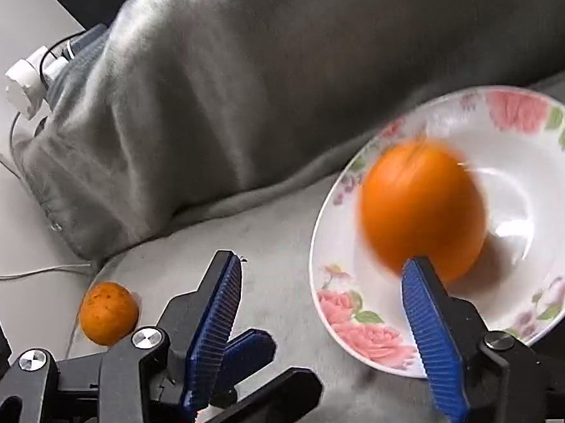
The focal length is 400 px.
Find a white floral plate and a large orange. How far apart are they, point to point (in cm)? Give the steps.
White floral plate: pixel (538, 164), depth ≈ 20.0 cm
Large orange: pixel (419, 204), depth ≈ 16.4 cm
Offset across the image ≈ 8.3 cm
Depth offset = 20.0 - 16.4 = 3.6 cm
Straight-line distance = √(offset across the image² + depth offset²) = √(8.3² + 3.6²) = 9.0 cm
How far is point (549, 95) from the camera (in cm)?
24.0
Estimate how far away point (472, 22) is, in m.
0.237
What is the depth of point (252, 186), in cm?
39.0
